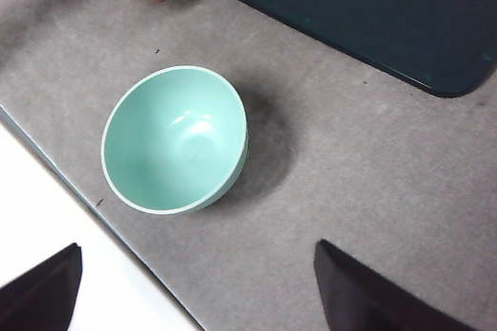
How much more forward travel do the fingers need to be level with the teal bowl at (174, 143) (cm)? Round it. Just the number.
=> 26
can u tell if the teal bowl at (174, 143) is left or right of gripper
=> left
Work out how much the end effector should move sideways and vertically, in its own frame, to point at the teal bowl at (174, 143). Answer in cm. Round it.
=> left: 2 and down: 6
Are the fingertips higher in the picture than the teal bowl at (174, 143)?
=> no
